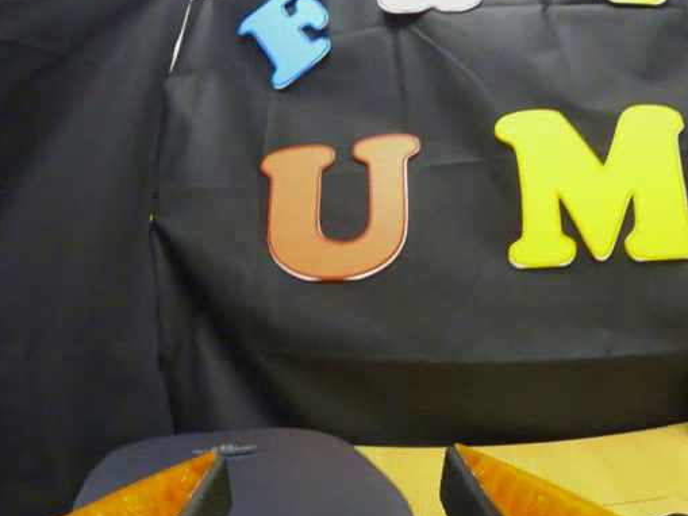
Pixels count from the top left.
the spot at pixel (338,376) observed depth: 0.744 m
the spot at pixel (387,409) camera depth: 0.720 m
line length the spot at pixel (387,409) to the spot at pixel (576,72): 0.783 m
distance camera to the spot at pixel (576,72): 0.628 m
